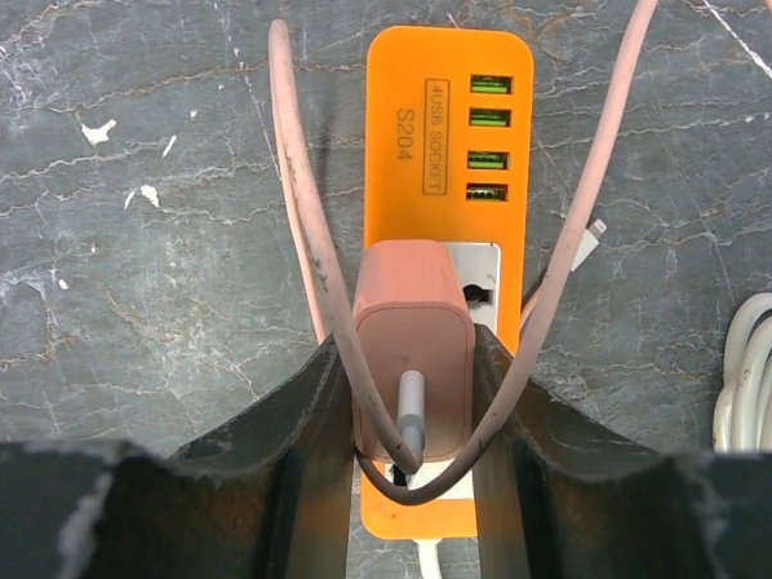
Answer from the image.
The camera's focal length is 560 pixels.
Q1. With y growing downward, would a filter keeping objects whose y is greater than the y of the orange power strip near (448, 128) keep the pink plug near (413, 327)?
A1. yes

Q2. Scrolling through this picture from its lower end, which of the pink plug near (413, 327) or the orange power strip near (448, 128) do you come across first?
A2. the pink plug

